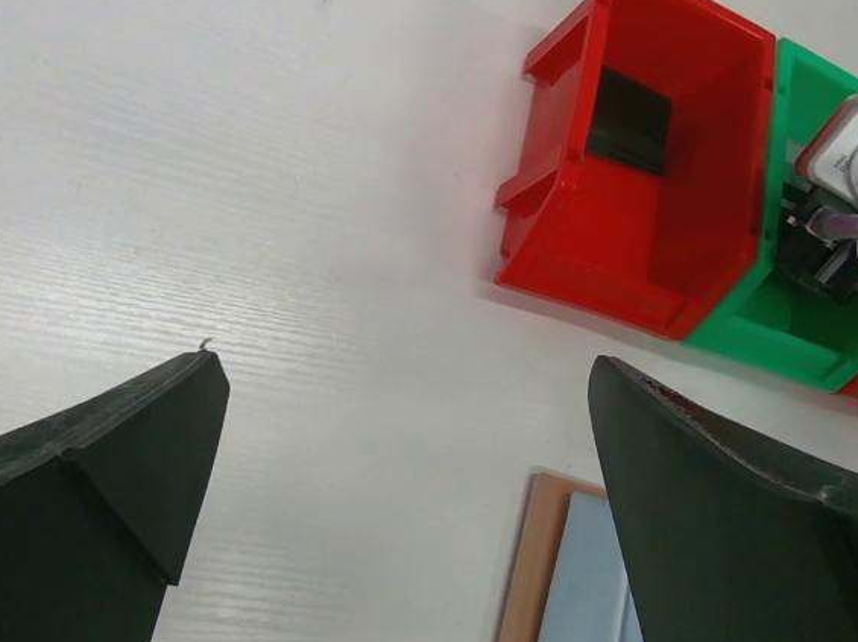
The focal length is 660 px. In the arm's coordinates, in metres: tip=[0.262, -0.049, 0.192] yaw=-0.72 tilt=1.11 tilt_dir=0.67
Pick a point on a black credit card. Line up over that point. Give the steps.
Black credit card: pixel (632, 122)
Spot straight below the gripper: (288, 393)
Error right in the image ≈ 0.206 m
Error up in the image ≈ 0.173 m
Image right, in the arm's axes = (cos(yaw), sin(yaw)) = (cos(-0.72), sin(-0.72)) = (0.752, -0.659)
Image up, in the arm's axes = (-sin(yaw), cos(yaw)) = (0.659, 0.752)
Move = error right × image right + error up × image up = 0.206 × (0.752, -0.659) + 0.173 × (0.659, 0.752) = (0.269, -0.006) m
New position = tip + move = (0.262, -0.049) + (0.269, -0.006) = (0.531, -0.055) m
Length of the move = √(0.269² + (-0.006)²) = 0.269 m
Lined up before moving (within 0.02 m)? 0.269 ≥ 0.02, so no
